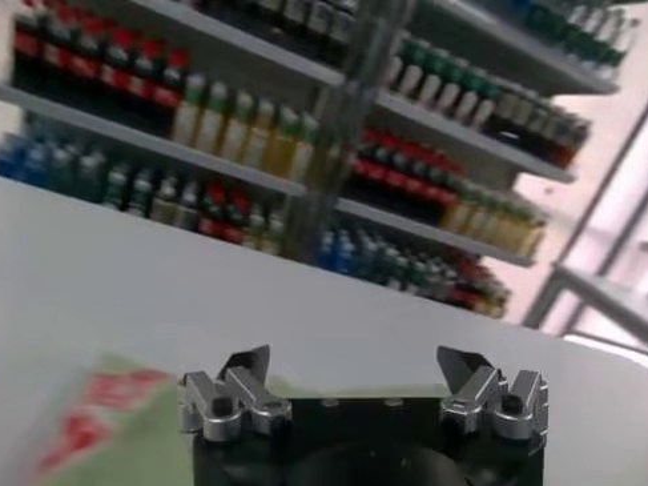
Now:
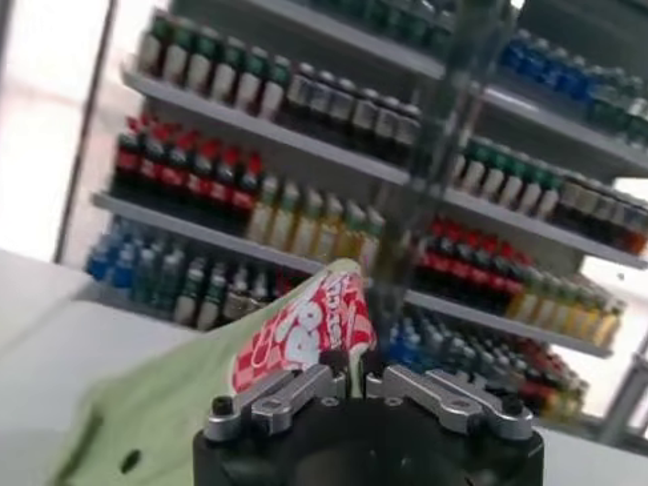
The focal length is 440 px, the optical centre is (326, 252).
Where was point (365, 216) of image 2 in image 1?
[298, 119]
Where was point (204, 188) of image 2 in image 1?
[120, 81]
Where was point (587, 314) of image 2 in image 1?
[515, 227]
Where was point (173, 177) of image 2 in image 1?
[84, 68]
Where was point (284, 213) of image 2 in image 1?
[211, 114]
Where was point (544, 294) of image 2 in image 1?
[476, 206]
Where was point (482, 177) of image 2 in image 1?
[419, 82]
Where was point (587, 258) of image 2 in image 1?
[520, 175]
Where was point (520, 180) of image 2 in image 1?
[457, 87]
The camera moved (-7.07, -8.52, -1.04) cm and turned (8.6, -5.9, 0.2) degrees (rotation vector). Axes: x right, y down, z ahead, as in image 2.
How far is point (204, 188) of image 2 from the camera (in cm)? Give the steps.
Match in image 1: (120, 81)
Lens distortion: small
With the camera's turn undone = (120, 81) rotated by (-8.6, 5.9, -0.2) degrees = (180, 159)
Parallax in y = 159 − 188 = -29 px
Pixels from centre = 159 − 252 = -93 px
Depth = (focal length × move down − pixels from centre × move ahead) ÷ parallax = (440 × (-8.52) − (-93) × (-1.04)) ÷ (-29) = (-3748.8 − 96.72) ÷ (-29) = -3845.52 ÷ (-29) = 132.6 cm
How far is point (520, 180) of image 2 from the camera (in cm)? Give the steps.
Match in image 1: (457, 87)
Lens distortion: small
With the camera's turn undone = (457, 87) rotated by (-8.6, 5.9, -0.2) degrees = (501, 154)
Parallax in y = 154 − 180 = -26 px
Pixels from centre = 154 − 252 = -98 px
Depth = (focal length × move down − pixels from centre × move ahead) ÷ parallax = (440 × (-8.52) − (-98) × (-1.04)) ÷ (-26) = (-3748.8 − 101.92) ÷ (-26) = -3850.72 ÷ (-26) = 148.1 cm
